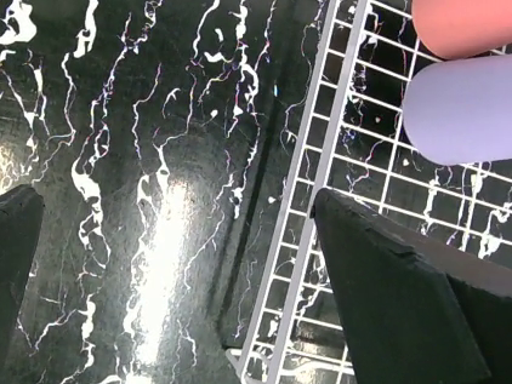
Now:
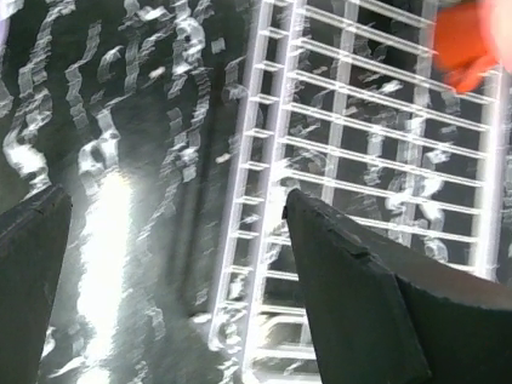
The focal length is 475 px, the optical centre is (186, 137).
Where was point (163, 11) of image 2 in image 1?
[220, 57]
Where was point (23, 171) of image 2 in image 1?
[86, 195]
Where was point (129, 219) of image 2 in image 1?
[179, 250]
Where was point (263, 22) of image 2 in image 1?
[323, 70]
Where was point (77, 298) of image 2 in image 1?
[123, 316]
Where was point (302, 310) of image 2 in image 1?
[341, 358]
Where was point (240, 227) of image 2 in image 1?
[282, 268]
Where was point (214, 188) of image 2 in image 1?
[259, 227]
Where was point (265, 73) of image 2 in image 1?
[320, 120]
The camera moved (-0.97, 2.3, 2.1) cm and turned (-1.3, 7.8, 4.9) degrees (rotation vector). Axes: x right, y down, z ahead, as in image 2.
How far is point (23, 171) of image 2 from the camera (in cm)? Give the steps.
Match in image 1: (86, 195)
Lens distortion: small
Corrected for the turn = (86, 195) rotated by (1.3, -7.8, -4.9) degrees = (22, 198)
Parallax in y = 198 - 171 = 27 px
Pixels from centre = 198 - 137 = 61 px
Depth = (focal length · move down - pixels from centre · move ahead) / parallax = (475 · 2.3 - 61 · 2.1) / 27 = (1092.5 - 128.1) / 27 = 964.4 / 27 = 35.7 cm
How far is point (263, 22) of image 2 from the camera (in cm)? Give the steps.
Match in image 1: (323, 70)
Lens distortion: small
Corrected for the turn = (323, 70) rotated by (1.3, -7.8, -4.9) degrees = (249, 53)
Parallax in y = 53 - 22 = 31 px
Pixels from centre = 53 - 137 = -84 px
Depth = (focal length · move down - pixels from centre · move ahead) / parallax = (475 · 2.3 - (-84) · 2.1) / 31 = (1092.5 - (-176.4)) / 31 = 1268.9 / 31 = 40.9 cm
